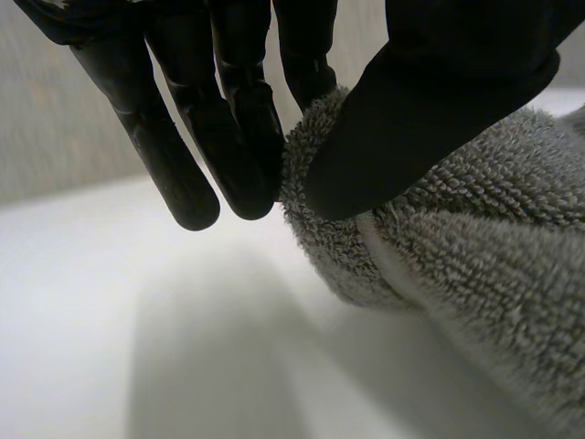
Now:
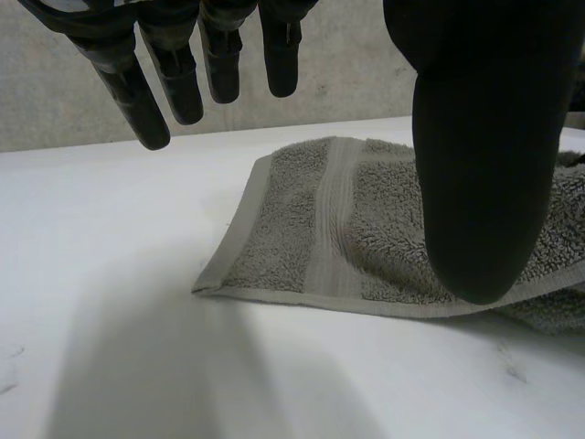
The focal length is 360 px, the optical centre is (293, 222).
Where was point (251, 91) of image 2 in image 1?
[284, 101]
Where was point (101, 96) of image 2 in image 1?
[116, 129]
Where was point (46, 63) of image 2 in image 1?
[53, 101]
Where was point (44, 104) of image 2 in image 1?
[56, 146]
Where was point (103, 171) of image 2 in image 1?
[119, 223]
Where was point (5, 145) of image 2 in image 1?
[22, 196]
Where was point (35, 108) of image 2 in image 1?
[47, 152]
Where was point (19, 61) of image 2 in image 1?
[24, 103]
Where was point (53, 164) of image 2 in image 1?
[67, 216]
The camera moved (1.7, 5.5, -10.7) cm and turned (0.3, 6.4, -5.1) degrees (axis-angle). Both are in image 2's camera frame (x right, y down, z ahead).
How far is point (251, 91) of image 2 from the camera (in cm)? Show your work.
Match in image 1: (284, 101)
Lens distortion: small
With the camera's turn undone = (284, 101) rotated by (-0.3, -6.4, 5.1) degrees = (254, 100)
Shift in y = 100 - 91 = 9 px, too small to triangulate
Depth by eye ≈ 73.7 cm
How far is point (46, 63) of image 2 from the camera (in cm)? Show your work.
Match in image 1: (53, 101)
Lens distortion: small
With the camera's turn undone = (53, 101) rotated by (-0.3, -6.4, 5.1) degrees = (4, 68)
Shift in x = 4 - 46 = -42 px
Pixels from centre = 4 - 293 = -289 px
Depth = (focal length * move right - pixels from centre * move ahead) / shift = (360 * 1.7 - (-289) * (-10.7)) / (-42) = (612 - 3092.3) / (-42) = -2480.3 / (-42) = 59.1 cm
